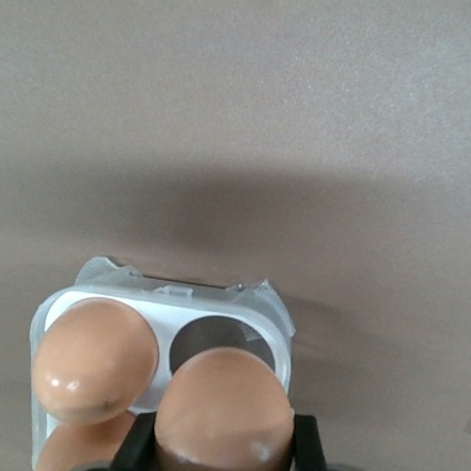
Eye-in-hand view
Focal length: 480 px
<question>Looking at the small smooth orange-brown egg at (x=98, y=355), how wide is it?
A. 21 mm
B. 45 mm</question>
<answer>B</answer>
